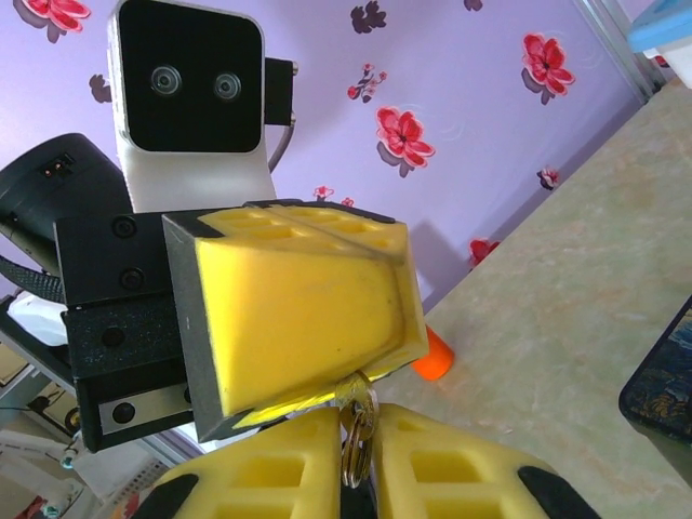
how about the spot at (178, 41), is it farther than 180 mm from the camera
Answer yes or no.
No
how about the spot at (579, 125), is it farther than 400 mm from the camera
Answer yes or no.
Yes
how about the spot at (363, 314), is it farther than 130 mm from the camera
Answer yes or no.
No
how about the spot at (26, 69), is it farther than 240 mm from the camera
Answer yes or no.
Yes
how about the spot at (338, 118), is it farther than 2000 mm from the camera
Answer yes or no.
No
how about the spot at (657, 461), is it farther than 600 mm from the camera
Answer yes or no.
No
